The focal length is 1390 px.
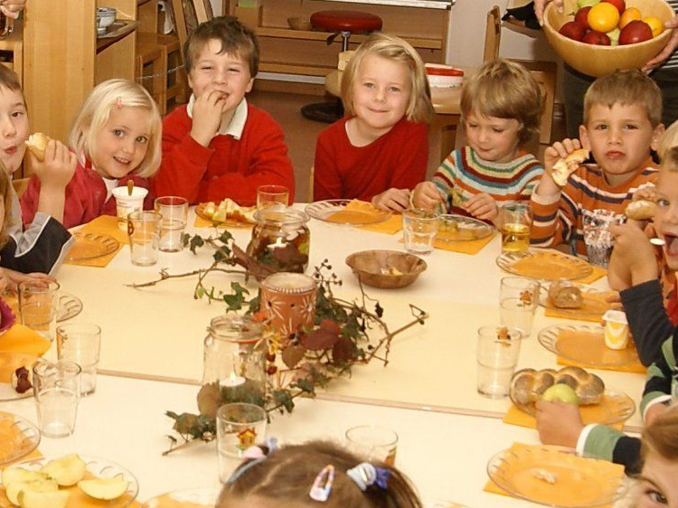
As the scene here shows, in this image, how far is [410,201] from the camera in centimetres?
356

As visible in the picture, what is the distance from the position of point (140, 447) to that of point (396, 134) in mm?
1947

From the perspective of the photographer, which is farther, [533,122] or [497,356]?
[533,122]

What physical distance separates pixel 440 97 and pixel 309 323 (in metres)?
2.93

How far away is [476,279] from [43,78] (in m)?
2.49

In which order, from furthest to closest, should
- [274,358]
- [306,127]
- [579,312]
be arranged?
[306,127]
[579,312]
[274,358]

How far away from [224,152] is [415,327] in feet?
4.46

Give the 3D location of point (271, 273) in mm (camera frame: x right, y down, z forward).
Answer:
(-135, 39, 2761)

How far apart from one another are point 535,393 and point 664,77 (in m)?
1.87

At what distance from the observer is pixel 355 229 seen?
3.44 m

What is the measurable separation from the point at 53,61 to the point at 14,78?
1728mm

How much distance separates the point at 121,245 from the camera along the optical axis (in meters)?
3.16

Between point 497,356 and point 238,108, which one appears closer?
point 497,356

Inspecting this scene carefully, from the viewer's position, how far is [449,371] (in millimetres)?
2532

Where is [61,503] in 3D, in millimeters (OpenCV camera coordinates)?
(-392, 351, 1939)

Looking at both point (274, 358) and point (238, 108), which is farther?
point (238, 108)

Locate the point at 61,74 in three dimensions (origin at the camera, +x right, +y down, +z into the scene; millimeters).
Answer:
(-1017, -659, 5036)

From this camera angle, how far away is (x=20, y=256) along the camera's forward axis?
9.64 ft

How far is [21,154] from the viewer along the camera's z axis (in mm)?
3360

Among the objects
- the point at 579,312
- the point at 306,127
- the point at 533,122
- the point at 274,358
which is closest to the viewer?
the point at 274,358

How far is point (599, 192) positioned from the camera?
11.8 feet

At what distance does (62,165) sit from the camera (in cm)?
318

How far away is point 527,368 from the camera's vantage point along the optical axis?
2559 millimetres
